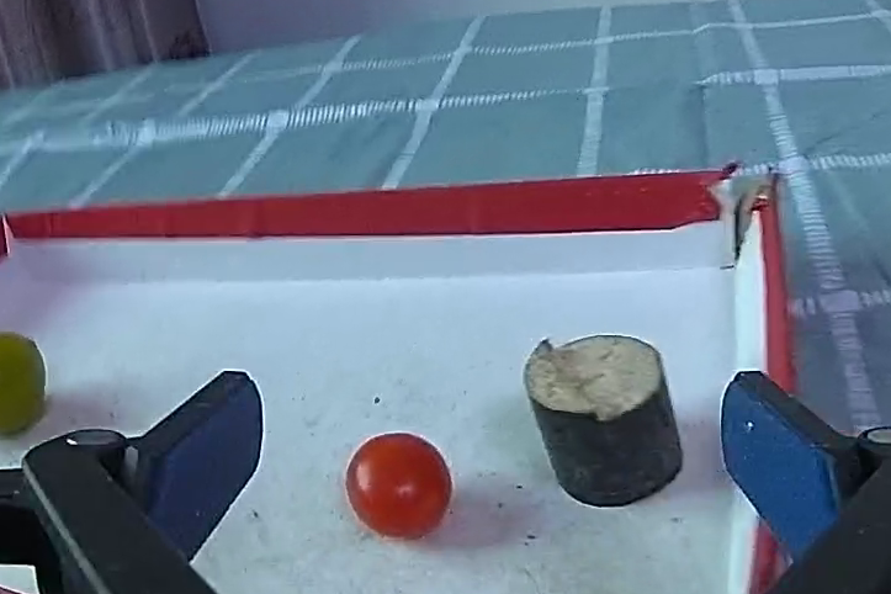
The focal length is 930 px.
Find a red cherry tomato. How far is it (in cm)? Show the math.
Location: (396, 477)
Endpoints: (345, 476), (450, 494)
Apparent span = √((450 − 345)² + (494 − 476)²) = 107 px
True span ≈ 2.7 cm
Distance from the camera = focal length × true span ÷ apparent span = 930 × 2.7 ÷ 107 = 23.5 cm
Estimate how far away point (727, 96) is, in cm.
45.8
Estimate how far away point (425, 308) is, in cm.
32.1
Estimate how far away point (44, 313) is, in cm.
35.8
